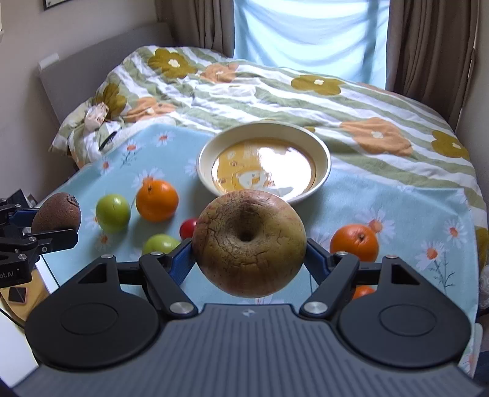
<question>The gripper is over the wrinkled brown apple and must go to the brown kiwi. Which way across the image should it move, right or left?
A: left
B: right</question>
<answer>A: left</answer>
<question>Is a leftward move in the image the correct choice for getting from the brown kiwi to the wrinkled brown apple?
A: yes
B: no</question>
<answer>B: no</answer>
